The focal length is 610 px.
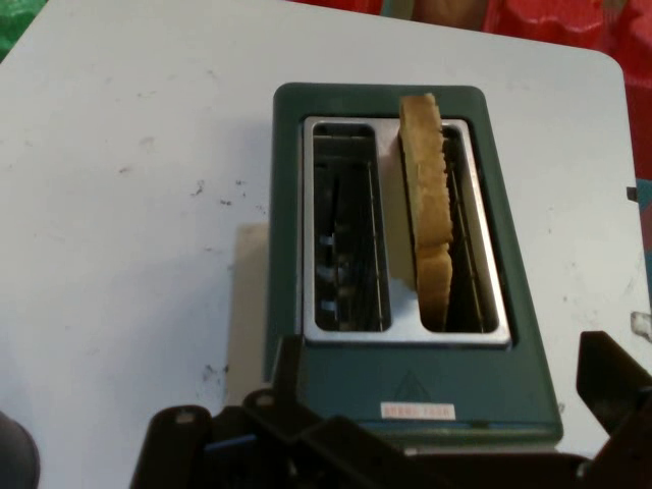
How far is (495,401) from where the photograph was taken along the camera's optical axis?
10.10 inches

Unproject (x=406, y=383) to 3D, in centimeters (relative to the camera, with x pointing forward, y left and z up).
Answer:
(25.8, -3.4, -5.8)

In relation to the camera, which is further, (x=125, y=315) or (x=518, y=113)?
(x=518, y=113)

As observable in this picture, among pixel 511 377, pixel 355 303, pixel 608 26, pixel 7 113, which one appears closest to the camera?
pixel 511 377

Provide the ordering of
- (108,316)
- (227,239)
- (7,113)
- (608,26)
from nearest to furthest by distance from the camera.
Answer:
(108,316)
(227,239)
(7,113)
(608,26)

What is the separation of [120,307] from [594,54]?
0.526 m

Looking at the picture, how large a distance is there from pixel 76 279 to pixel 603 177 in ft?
1.455

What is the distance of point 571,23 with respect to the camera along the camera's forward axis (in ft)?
2.489

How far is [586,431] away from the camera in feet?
1.355

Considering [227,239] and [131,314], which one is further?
[227,239]

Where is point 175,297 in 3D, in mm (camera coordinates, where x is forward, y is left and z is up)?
(457, 112, -40)

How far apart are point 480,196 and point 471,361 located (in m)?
0.095

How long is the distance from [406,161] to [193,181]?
261 millimetres

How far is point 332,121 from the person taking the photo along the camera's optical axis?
34.5 centimetres

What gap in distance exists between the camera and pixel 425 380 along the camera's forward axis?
0.850 ft

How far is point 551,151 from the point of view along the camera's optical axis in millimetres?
560

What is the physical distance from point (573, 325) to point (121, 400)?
0.324 meters

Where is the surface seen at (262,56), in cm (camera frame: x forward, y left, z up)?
(61.8, 6.4, 18.7)

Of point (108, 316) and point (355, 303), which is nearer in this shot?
point (355, 303)

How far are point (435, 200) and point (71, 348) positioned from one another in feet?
0.969

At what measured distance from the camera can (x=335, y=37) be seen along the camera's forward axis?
64.0cm

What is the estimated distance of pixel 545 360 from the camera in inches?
10.76

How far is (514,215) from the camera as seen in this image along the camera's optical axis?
0.515 metres
